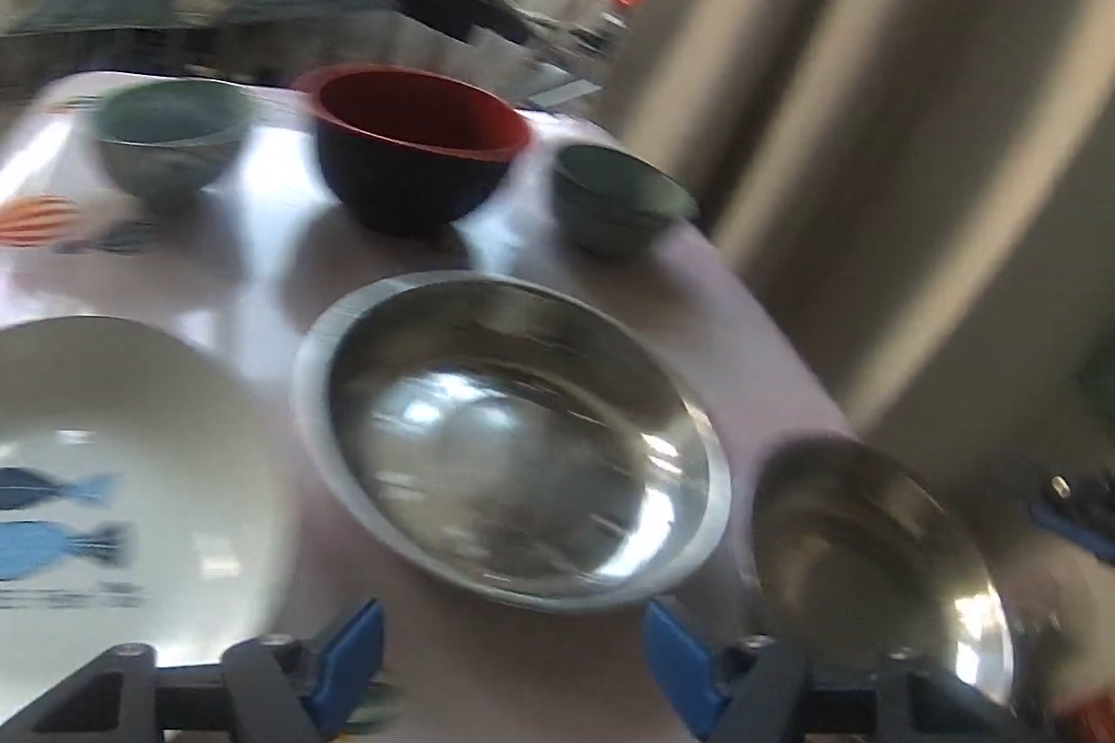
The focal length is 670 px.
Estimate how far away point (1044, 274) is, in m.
0.696
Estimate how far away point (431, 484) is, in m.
0.285
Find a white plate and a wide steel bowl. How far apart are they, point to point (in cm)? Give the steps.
White plate: pixel (71, 487), depth ≈ 22.1 cm
Wide steel bowl: pixel (488, 423), depth ≈ 31.6 cm
Offset across the image ≈ 16.4 cm
Depth offset = 31.6 - 22.1 = 9.5 cm
Straight-line distance = sqrt(offset across the image^2 + depth offset^2) = sqrt(16.4^2 + 9.5^2) = 19.0 cm
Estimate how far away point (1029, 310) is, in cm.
75.0
